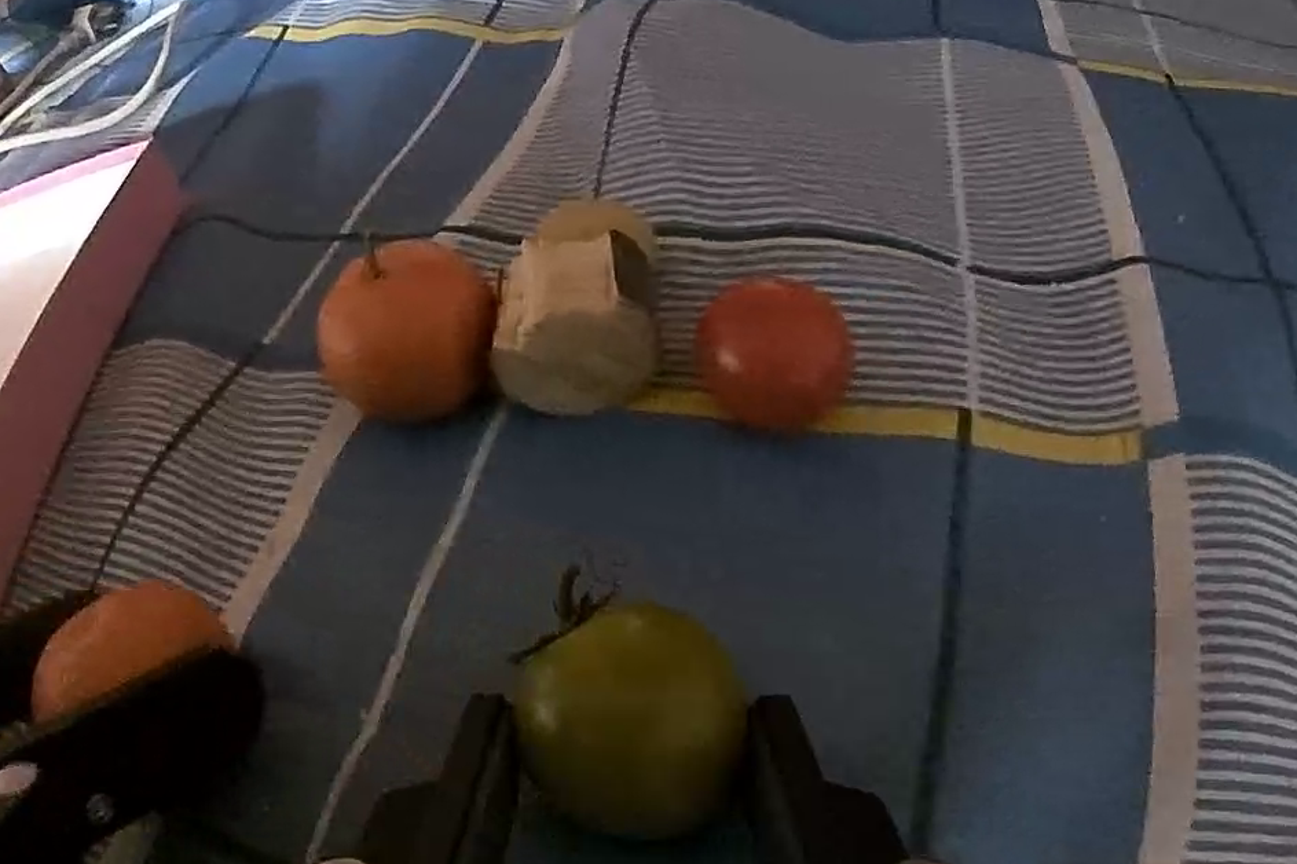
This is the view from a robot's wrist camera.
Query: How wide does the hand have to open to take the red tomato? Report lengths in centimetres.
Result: That'd be about 3.0 cm.
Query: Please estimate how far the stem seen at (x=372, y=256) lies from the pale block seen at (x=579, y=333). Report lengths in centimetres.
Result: ~4.8 cm
